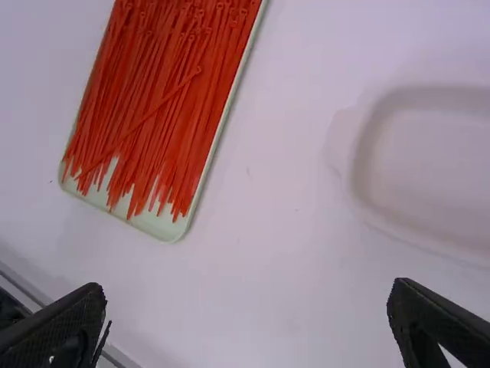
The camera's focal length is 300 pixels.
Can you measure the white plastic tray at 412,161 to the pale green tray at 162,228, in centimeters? 30.3 cm.
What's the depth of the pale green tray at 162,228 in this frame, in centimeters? 39.8 cm.
